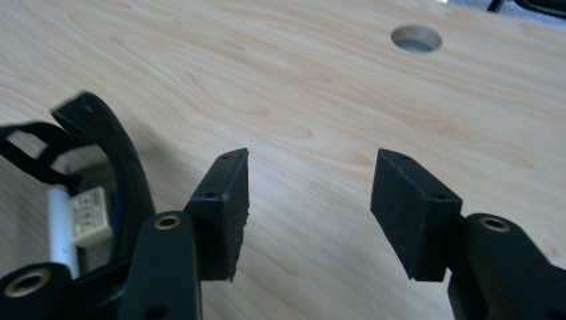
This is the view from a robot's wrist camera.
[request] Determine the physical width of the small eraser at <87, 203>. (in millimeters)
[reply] That'd be about 22 millimeters.
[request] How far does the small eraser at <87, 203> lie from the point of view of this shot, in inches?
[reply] Roughly 7.4 inches.
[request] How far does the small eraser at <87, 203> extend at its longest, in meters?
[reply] Roughly 0.035 meters at its longest.
